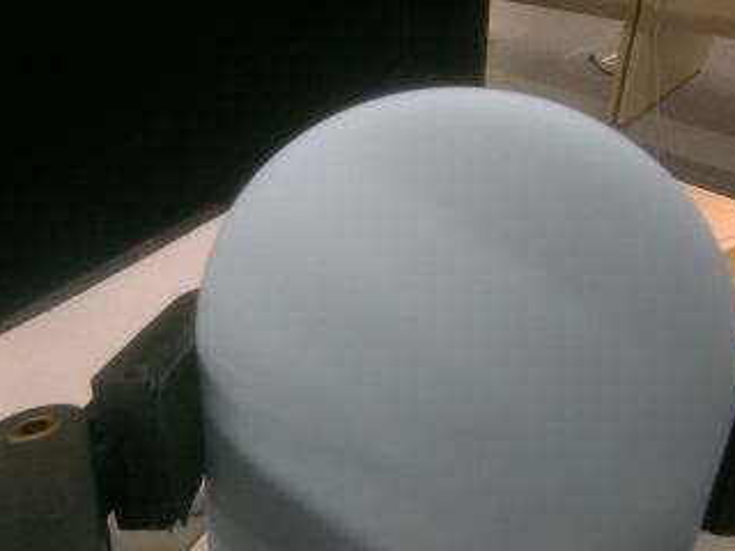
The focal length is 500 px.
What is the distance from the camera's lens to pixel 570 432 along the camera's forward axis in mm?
62

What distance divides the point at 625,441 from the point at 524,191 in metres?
0.03

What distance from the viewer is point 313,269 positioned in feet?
0.21

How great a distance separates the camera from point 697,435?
66 millimetres

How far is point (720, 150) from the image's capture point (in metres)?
1.53

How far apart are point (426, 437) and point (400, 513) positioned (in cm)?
1.1

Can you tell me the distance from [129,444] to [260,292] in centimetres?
2.8

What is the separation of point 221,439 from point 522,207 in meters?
0.06

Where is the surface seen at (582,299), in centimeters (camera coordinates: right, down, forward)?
(2.6, 0.3, 6.1)

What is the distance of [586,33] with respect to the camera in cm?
225.6

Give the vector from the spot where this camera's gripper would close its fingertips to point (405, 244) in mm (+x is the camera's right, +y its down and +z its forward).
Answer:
(-5, -10, -49)

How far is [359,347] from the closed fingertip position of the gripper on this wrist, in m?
0.05

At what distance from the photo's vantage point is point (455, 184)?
0.06 m

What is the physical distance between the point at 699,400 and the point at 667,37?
191.6 cm

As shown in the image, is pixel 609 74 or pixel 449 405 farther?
pixel 609 74

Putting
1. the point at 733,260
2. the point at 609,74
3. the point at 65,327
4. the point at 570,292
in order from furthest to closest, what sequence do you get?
the point at 609,74 → the point at 65,327 → the point at 733,260 → the point at 570,292

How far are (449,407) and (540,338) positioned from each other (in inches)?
0.55

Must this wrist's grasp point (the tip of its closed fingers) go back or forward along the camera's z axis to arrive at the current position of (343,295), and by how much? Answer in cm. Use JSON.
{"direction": "back", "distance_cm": 4.8}

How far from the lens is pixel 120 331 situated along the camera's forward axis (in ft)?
1.22

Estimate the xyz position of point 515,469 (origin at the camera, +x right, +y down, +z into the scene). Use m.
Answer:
(0.019, 0.024, 0.062)

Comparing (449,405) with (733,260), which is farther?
(733,260)

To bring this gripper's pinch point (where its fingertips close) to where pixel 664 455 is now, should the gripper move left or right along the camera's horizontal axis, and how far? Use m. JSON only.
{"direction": "right", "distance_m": 0.029}

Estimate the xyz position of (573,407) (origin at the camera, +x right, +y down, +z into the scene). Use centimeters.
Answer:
(2.5, 1.6, 6.1)

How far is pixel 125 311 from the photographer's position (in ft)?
1.27

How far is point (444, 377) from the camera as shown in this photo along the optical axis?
6.2 centimetres

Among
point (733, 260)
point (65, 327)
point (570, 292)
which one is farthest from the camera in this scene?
point (65, 327)

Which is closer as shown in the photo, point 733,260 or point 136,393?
point 136,393
